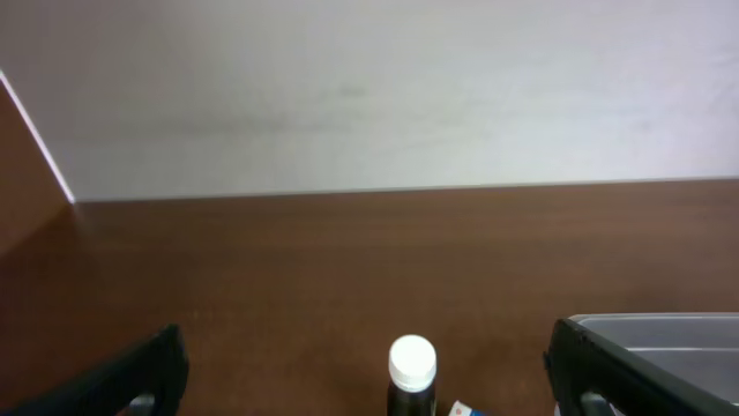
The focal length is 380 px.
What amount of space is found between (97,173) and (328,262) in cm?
47.0

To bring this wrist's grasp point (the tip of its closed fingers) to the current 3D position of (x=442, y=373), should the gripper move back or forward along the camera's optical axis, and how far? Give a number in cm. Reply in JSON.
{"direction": "forward", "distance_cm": 25.2}

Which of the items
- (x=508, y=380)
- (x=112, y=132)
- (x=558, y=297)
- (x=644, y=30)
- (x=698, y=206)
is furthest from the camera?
(x=112, y=132)

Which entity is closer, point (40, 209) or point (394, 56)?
point (394, 56)

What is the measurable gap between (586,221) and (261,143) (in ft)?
1.691

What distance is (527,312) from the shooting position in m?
0.404

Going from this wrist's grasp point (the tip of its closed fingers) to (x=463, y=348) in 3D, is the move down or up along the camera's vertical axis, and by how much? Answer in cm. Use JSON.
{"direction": "down", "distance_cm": 10.4}

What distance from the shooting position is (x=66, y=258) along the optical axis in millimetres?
538

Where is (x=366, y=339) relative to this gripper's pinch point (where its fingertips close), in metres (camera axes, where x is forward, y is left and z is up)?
(0.291, 0.003, -0.100)

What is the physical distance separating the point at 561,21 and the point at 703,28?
200mm

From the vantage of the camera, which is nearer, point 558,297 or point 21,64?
point 558,297

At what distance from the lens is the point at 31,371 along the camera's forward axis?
0.374m

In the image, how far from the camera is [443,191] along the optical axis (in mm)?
648

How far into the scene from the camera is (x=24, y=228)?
0.595 m

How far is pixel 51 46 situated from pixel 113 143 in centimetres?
15.6

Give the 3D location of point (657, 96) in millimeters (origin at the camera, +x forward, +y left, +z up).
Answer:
(569, -440, 172)

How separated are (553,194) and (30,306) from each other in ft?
2.462

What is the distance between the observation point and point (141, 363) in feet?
0.251

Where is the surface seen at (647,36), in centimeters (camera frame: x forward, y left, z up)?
(52.7, -39.3, 24.5)

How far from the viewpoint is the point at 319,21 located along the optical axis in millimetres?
528

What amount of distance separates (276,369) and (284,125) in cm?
38.0

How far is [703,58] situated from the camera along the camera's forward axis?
541mm

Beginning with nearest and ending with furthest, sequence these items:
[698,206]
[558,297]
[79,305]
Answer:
[558,297]
[79,305]
[698,206]

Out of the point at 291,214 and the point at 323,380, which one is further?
the point at 291,214

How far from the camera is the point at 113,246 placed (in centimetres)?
55.7

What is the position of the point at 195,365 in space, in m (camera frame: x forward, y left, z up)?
(0.368, 0.173, -0.155)

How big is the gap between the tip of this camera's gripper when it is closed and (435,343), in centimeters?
30.7
